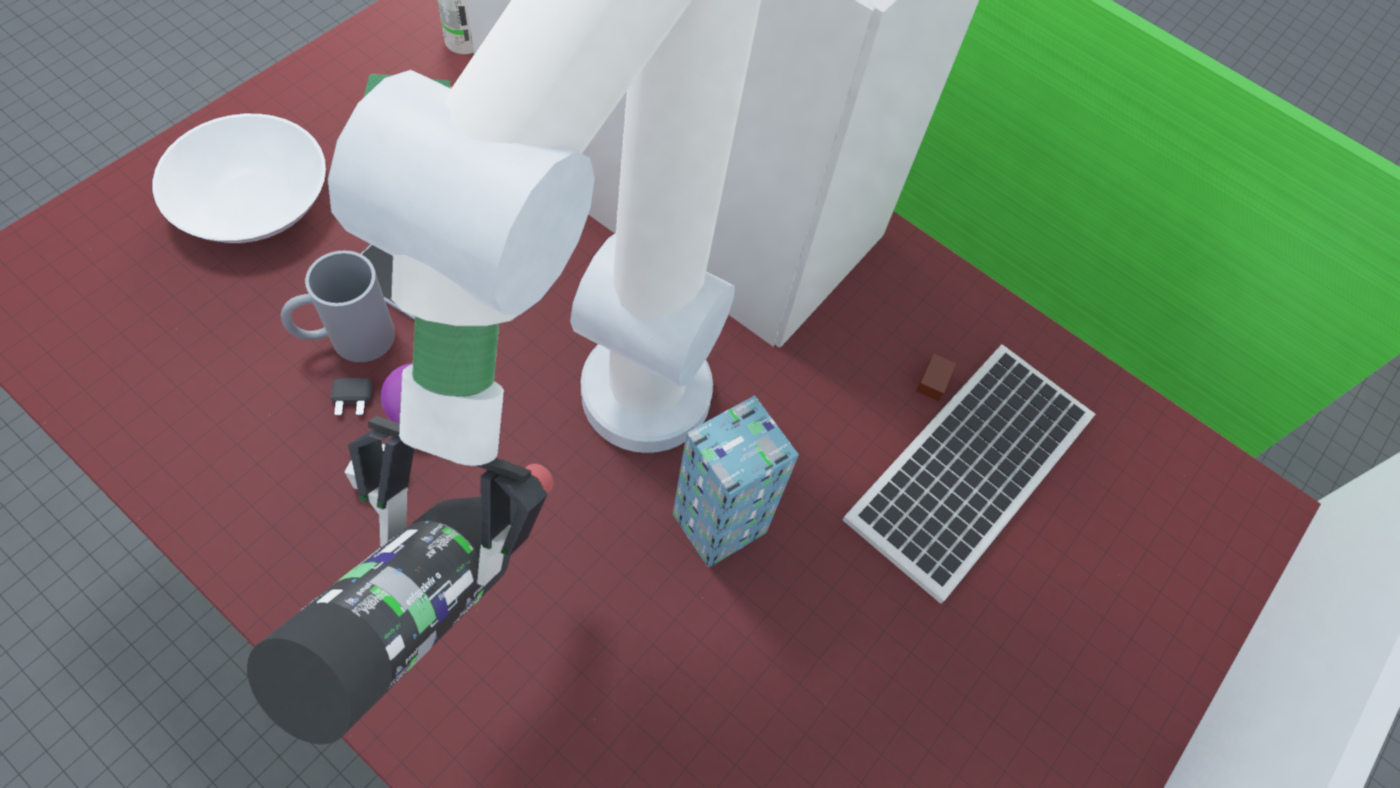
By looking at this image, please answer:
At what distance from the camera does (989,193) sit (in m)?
1.596

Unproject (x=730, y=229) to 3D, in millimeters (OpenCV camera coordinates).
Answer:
(32, -172, 1028)

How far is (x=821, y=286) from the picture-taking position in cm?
111.6

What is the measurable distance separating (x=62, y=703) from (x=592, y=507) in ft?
3.676

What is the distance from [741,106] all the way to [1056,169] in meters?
0.779

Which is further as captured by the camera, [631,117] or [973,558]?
[973,558]

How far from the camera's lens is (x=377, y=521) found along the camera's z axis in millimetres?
992

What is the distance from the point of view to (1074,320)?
5.438 ft

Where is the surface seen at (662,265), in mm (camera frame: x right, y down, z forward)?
(-31, -107, 817)

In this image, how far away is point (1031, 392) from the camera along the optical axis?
3.658 ft

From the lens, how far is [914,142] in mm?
1057

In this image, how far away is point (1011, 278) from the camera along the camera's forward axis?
5.547ft

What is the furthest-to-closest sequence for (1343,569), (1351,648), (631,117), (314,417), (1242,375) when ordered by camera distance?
1. (1242,375)
2. (314,417)
3. (1343,569)
4. (1351,648)
5. (631,117)

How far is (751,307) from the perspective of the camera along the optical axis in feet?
3.630

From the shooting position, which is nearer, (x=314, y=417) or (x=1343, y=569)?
(x=1343, y=569)

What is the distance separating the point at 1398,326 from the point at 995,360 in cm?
59.0

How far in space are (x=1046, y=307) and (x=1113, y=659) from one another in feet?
2.706
